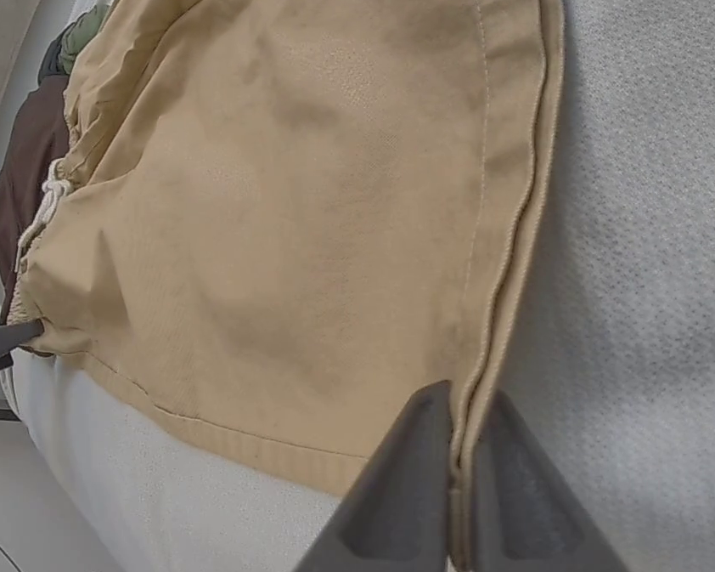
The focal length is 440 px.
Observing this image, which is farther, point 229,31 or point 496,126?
point 229,31

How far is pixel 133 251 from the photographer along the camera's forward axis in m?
0.23

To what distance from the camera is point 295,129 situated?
0.15 metres

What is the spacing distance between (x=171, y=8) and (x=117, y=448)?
27.8 cm

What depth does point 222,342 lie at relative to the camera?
0.589 ft

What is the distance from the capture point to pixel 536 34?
0.09 metres

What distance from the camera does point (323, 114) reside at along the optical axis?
0.458 ft

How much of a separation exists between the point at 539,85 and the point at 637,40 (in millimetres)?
25

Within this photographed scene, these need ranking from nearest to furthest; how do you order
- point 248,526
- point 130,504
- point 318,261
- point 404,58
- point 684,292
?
point 684,292
point 404,58
point 318,261
point 248,526
point 130,504

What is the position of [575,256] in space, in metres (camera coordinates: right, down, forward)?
(0.046, -0.005, 0.087)

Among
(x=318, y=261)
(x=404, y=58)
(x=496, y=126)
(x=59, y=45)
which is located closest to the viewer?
(x=496, y=126)

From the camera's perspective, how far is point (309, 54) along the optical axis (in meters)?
0.15

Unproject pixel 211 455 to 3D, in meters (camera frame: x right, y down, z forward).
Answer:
(-0.063, 0.073, 0.191)

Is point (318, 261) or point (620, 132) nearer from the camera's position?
point (620, 132)

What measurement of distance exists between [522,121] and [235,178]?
12.5 centimetres

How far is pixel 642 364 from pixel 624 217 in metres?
0.03

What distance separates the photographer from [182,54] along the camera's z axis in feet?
0.77

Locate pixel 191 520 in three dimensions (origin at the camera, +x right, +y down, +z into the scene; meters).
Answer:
(-0.082, 0.115, 0.211)

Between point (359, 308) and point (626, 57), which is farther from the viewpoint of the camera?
point (359, 308)

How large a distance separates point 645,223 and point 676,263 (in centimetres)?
1.0

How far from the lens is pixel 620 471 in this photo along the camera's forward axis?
8.1cm

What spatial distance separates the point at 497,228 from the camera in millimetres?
94

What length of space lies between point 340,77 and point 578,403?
0.385 feet
